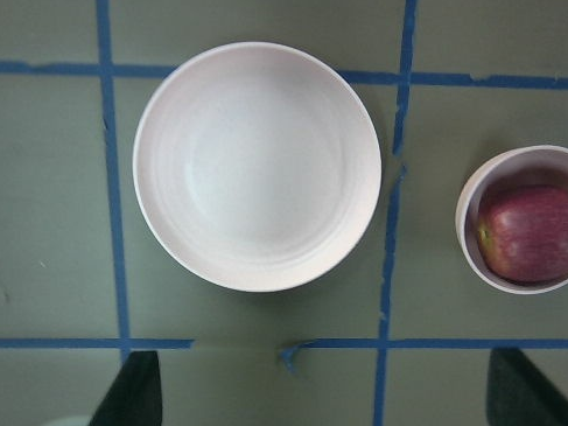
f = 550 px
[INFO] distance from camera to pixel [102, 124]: 445 millimetres.
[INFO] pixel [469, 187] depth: 445 millimetres.
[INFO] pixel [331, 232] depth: 468 millimetres.
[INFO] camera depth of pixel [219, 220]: 462 millimetres.
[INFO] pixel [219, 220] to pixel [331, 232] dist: 96 millimetres.
